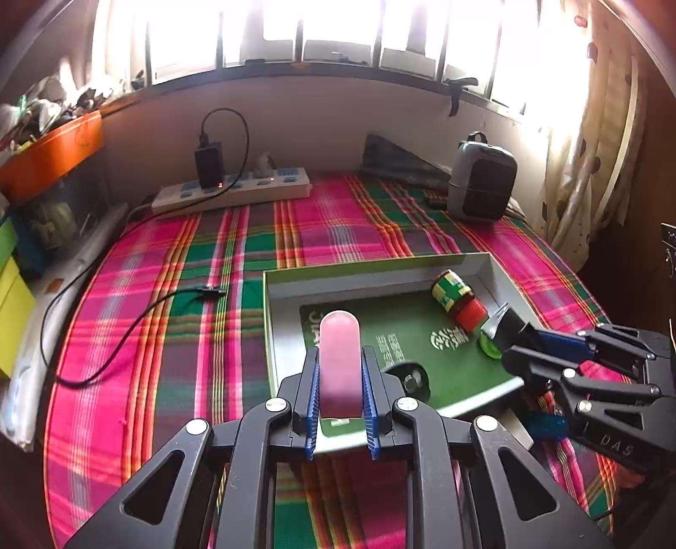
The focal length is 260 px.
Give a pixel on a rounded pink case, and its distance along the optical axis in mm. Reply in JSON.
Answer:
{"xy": [339, 338], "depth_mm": 110}

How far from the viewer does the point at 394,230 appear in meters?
0.330

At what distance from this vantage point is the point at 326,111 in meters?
0.386

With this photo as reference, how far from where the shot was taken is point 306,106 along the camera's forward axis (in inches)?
14.66

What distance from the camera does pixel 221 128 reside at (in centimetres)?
36.0

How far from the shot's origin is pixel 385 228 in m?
0.331

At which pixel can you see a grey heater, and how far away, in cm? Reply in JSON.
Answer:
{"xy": [482, 188], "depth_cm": 33.1}

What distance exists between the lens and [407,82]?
0.364 metres

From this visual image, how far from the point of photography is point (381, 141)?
1.401ft

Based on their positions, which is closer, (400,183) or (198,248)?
(198,248)

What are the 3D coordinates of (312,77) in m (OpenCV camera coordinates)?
(-0.044, -0.358, 0.338)

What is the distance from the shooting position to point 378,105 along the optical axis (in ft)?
1.283

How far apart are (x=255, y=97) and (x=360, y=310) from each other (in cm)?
39.4

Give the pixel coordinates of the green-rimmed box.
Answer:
(271, 330)

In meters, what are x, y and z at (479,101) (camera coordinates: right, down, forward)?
(0.308, -0.404, 0.396)

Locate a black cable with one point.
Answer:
(127, 334)

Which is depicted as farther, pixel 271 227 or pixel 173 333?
pixel 271 227

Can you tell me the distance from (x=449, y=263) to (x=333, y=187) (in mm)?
255

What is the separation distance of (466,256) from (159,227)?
1.338ft

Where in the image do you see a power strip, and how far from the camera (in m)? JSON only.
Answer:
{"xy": [233, 197], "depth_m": 0.349}

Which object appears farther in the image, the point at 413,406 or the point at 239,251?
the point at 239,251

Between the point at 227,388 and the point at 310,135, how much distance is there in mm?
424
